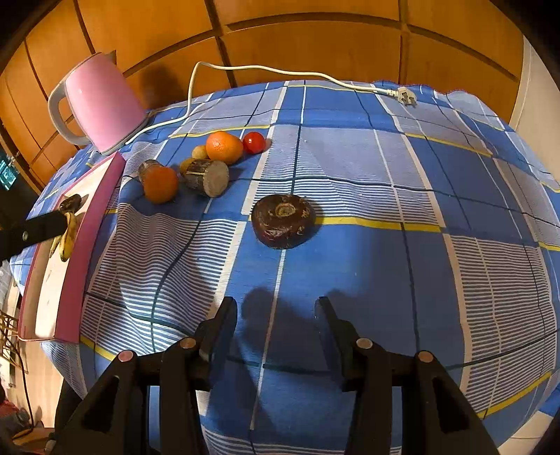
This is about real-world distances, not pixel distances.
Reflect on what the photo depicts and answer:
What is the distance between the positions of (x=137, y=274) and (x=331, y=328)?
133 millimetres

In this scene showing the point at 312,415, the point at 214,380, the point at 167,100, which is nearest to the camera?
the point at 214,380

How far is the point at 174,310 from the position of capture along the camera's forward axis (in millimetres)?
112

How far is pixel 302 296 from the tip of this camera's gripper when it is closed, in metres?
0.016

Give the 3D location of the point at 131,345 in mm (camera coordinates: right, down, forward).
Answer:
(-111, 77, 123)

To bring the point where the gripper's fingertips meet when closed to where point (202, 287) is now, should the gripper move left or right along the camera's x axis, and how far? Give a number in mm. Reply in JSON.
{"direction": "left", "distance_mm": 53}

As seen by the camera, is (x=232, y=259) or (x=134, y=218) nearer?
(x=232, y=259)

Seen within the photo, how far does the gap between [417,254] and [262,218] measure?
11.7 cm

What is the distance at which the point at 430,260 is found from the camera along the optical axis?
129 millimetres

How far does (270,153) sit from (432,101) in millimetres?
374

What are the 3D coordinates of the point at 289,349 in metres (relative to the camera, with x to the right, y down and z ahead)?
(0.008, 0.061, 0.114)

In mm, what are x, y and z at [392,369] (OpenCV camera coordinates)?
(44, 47, 63)

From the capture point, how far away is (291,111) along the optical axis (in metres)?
0.268

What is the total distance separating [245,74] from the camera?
371 mm

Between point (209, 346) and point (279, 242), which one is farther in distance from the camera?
point (279, 242)

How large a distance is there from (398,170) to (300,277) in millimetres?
150

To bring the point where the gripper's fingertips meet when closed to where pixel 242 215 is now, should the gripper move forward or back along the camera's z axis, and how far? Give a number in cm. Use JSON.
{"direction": "forward", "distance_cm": 4.9}

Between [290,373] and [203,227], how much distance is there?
0.133 metres

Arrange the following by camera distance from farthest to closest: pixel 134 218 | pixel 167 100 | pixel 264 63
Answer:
1. pixel 167 100
2. pixel 264 63
3. pixel 134 218

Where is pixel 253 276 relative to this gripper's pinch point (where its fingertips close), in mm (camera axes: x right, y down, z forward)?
(-16, -15, 16)

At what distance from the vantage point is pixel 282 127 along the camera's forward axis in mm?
247

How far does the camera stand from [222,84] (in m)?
0.392

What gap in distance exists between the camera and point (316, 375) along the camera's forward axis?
0.103 meters

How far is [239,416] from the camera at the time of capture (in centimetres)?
9.5

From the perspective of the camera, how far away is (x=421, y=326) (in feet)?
0.348

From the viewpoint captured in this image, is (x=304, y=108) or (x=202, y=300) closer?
(x=202, y=300)

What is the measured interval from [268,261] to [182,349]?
89mm
